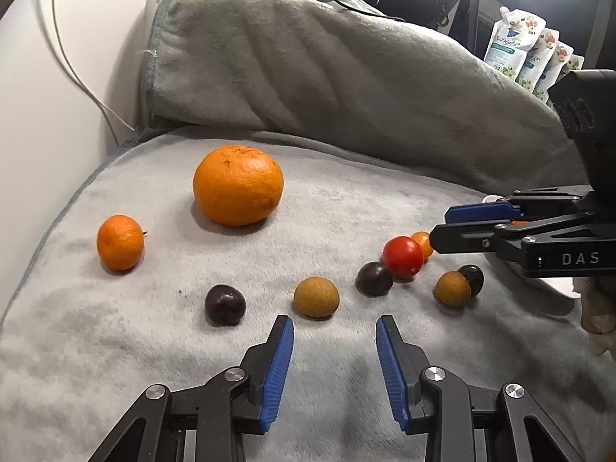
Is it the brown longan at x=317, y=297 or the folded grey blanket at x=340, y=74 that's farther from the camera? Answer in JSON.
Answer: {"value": "folded grey blanket"}
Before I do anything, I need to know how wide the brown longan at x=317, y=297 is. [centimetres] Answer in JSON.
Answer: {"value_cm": 2.8}
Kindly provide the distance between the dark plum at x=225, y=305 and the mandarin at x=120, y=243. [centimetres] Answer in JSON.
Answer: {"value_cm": 8.5}
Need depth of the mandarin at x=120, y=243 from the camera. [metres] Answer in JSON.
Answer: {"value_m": 0.134}
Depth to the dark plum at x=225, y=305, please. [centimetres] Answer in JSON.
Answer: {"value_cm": 13.7}
